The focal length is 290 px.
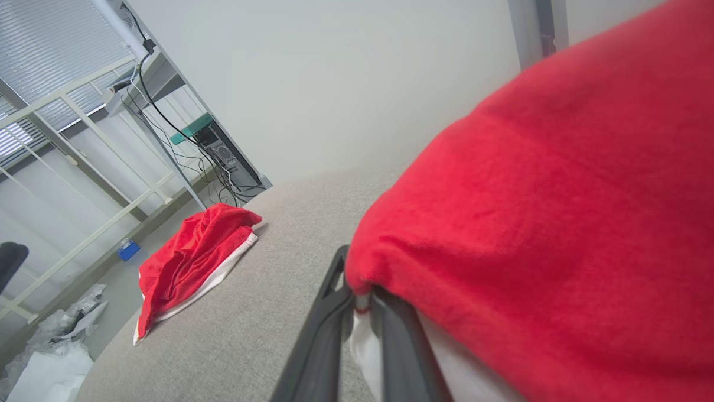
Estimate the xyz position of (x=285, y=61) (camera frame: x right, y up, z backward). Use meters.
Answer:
(-0.176, 0.341, -0.745)

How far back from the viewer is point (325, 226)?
0.331 metres

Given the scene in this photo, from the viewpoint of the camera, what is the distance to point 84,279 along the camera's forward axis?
1.880m

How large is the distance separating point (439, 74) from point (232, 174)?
5.003 ft

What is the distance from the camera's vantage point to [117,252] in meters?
2.011

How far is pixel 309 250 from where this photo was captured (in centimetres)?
30.4

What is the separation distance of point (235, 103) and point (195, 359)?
852mm

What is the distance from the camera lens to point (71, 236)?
1.921 metres

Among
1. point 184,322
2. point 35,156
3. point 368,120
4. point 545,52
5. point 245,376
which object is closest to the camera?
point 245,376

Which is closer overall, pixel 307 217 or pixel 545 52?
pixel 307 217

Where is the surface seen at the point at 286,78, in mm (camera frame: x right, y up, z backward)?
(-181, 313, -779)

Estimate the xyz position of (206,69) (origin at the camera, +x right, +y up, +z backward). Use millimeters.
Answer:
(-448, 391, -900)

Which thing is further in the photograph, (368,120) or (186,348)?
(368,120)

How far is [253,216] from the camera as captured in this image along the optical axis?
400 mm

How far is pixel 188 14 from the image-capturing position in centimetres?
78.8

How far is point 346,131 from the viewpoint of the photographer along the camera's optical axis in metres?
0.801

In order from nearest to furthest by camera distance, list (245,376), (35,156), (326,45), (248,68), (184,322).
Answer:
(245,376) < (184,322) < (326,45) < (248,68) < (35,156)

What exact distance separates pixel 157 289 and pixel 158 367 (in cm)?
9.2

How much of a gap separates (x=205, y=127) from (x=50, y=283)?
1.528 meters

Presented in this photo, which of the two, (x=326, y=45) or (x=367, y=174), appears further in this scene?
(x=326, y=45)

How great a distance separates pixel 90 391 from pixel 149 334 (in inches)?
4.27

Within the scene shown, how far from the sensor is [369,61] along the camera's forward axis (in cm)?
63.9

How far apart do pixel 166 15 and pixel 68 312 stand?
1801 millimetres
